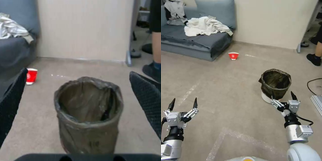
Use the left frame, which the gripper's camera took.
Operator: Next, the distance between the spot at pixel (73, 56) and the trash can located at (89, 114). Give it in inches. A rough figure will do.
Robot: 42
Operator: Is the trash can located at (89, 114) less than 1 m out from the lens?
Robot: yes
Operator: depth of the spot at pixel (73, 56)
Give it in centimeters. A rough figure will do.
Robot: 159
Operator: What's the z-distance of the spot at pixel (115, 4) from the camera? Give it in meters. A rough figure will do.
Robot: 1.34
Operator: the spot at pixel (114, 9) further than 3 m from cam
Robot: no
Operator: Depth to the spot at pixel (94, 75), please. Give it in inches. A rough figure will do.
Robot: 49
